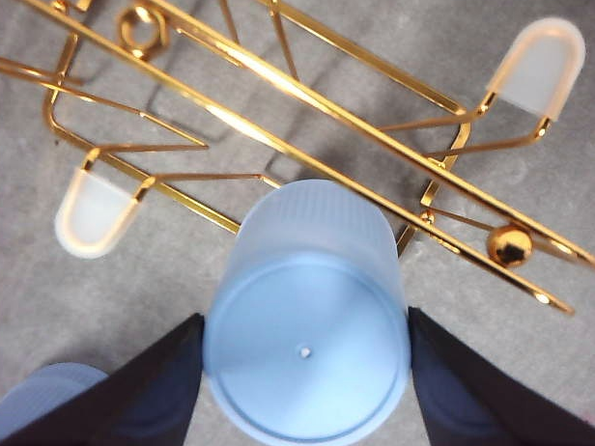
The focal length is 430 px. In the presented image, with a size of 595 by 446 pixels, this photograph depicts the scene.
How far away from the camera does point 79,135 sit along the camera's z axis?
0.874 feet

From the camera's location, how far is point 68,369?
0.281 m

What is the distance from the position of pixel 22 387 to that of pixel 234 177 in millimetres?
180

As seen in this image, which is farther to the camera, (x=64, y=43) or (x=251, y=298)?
(x=64, y=43)

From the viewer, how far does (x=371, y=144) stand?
0.850 feet

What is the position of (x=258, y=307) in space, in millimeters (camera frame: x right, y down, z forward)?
(-10, 23, 116)

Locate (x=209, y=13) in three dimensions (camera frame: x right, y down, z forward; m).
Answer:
(-0.051, -0.120, 0.252)

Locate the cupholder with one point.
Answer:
[325, 165]

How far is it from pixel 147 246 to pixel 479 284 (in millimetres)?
207

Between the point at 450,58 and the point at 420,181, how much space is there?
2.81 inches

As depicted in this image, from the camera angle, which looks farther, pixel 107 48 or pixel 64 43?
pixel 64 43

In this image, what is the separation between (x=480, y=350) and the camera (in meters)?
0.274

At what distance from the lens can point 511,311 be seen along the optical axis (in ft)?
0.882

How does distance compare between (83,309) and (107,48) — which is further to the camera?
(83,309)

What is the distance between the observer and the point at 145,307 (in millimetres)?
281

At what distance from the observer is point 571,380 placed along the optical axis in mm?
274

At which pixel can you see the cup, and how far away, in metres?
(306, 353), 0.118 metres

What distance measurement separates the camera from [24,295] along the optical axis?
0.283 metres

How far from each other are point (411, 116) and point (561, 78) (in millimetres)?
146
